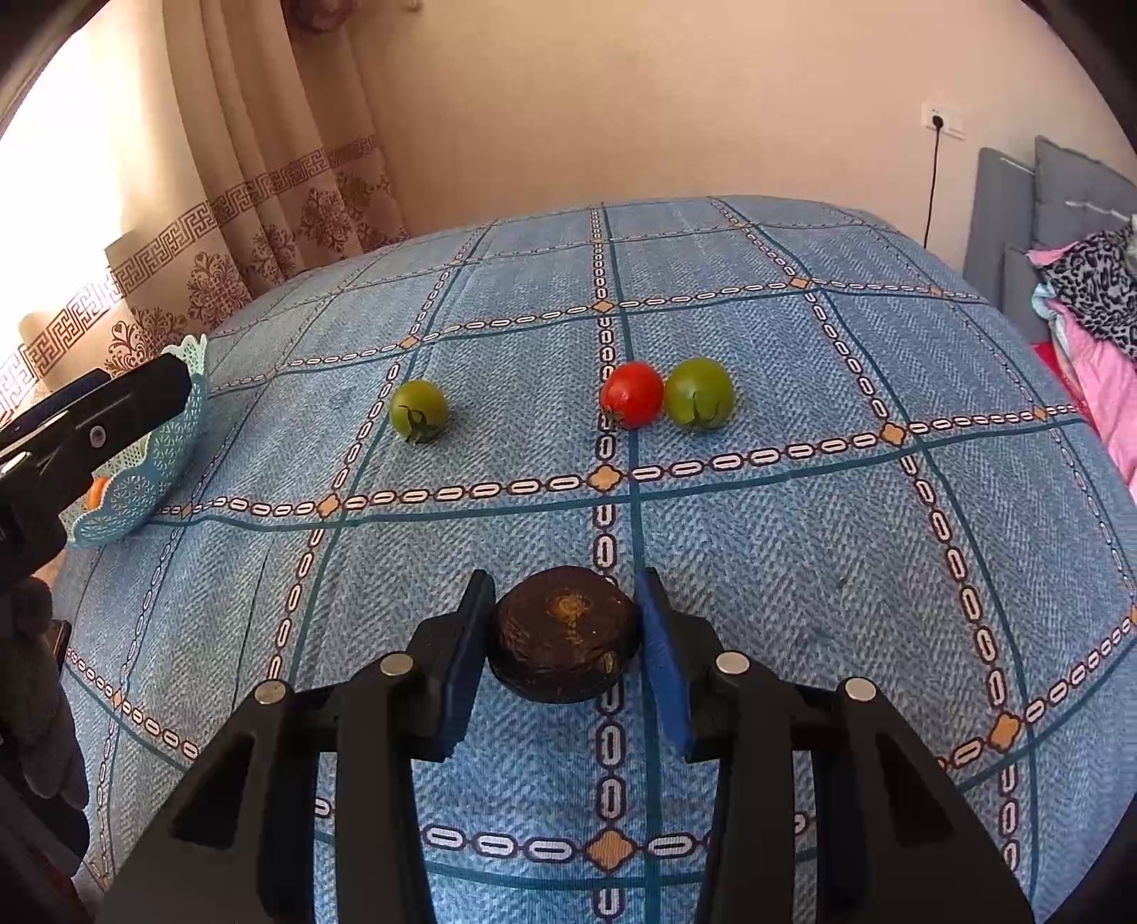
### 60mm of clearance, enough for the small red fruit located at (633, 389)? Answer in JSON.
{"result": true}

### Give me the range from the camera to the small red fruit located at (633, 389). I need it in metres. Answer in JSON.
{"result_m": 0.168}

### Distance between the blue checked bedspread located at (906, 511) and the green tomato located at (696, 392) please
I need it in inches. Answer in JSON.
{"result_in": 3.7}

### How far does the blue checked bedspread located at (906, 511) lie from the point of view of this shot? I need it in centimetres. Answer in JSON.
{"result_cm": 12.3}

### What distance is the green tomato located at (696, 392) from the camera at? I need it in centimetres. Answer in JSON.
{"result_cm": 15.6}

